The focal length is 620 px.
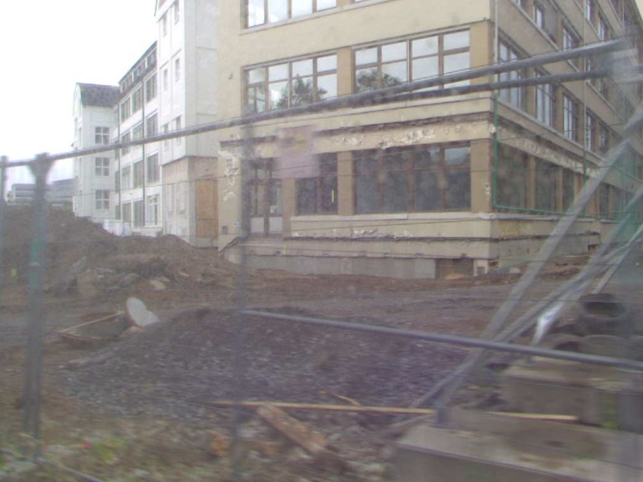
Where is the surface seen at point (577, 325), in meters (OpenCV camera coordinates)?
(2.87, 0.91, 6.92)

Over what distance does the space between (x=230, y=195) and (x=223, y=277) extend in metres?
12.2

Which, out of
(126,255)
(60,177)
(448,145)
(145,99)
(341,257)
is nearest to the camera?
(60,177)

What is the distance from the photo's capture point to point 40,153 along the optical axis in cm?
397

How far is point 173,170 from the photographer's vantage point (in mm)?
44441

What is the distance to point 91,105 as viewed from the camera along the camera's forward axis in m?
79.7

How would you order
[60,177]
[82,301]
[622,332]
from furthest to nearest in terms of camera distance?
[82,301], [622,332], [60,177]

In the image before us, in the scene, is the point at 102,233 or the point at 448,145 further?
the point at 448,145

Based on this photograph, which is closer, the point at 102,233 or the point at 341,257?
the point at 102,233

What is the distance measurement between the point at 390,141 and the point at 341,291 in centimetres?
1032

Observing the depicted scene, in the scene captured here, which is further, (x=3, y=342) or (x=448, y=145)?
(x=448, y=145)

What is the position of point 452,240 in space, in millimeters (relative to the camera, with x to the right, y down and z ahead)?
(4976, -42, 23353)

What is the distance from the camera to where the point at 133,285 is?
14452 millimetres

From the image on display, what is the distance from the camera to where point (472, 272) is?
2313cm

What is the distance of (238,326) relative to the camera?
720 centimetres

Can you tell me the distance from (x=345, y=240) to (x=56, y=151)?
22.4 meters

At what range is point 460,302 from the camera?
13.4 m

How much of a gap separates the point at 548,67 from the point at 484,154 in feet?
70.2

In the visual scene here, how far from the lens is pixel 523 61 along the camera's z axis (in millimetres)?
2045

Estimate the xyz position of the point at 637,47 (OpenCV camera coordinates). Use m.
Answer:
(0.96, -0.56, 1.85)

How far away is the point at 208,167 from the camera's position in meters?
41.3

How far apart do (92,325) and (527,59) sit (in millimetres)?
7165

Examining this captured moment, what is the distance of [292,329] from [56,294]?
9045 mm
